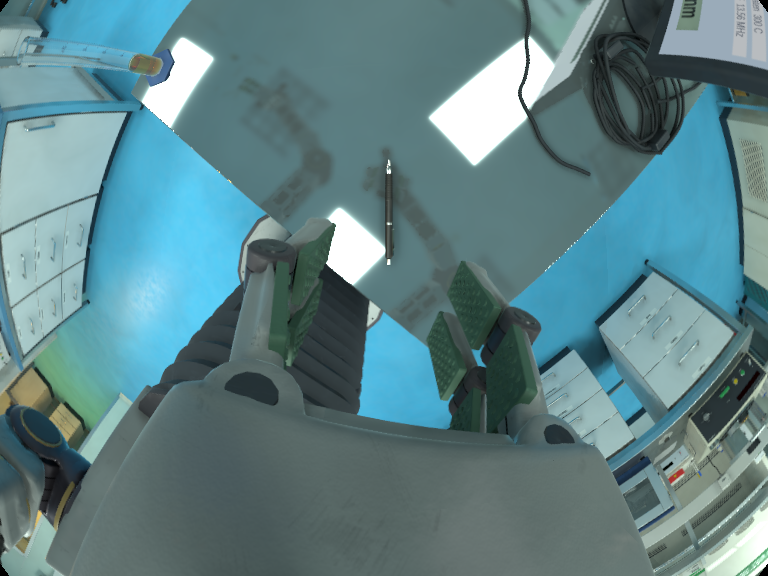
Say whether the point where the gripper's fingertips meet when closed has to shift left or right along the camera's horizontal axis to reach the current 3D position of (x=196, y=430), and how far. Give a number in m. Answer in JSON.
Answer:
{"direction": "left", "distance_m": 0.023}

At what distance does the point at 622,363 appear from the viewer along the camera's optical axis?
1184mm

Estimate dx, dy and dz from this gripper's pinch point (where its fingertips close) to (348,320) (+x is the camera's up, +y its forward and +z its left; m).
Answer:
(-0.063, 0.475, 0.077)

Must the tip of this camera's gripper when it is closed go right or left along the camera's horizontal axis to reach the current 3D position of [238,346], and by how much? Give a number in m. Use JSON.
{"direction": "left", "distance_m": 0.029}

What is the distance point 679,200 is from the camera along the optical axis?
1.022m

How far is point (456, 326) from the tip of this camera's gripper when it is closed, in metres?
0.038

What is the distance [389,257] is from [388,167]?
119mm

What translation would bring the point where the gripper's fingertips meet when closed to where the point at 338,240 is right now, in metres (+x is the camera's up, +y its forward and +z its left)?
(0.071, 0.251, 0.063)

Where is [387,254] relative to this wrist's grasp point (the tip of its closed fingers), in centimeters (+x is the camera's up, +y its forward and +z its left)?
(5.1, 25.0, -0.4)

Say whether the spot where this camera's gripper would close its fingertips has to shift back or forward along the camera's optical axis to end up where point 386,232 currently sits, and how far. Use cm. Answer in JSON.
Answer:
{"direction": "forward", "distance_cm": 23.7}

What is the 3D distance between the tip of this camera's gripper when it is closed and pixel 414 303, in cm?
29.9

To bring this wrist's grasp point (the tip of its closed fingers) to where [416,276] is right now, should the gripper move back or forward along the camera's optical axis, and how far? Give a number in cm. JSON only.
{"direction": "forward", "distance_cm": 27.5}

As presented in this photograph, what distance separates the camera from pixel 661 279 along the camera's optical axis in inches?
41.47

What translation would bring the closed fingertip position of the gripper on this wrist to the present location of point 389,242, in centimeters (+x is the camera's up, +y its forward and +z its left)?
(6.6, 24.2, -0.6)

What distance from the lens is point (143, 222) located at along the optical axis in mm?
1137

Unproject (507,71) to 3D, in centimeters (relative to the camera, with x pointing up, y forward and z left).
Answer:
(28.1, 27.0, -16.0)

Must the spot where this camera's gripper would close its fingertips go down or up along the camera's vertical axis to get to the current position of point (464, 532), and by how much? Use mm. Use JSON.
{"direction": "down", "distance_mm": 22}

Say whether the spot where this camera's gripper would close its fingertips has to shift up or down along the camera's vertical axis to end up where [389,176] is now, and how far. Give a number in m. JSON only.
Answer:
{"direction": "up", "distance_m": 0.144}
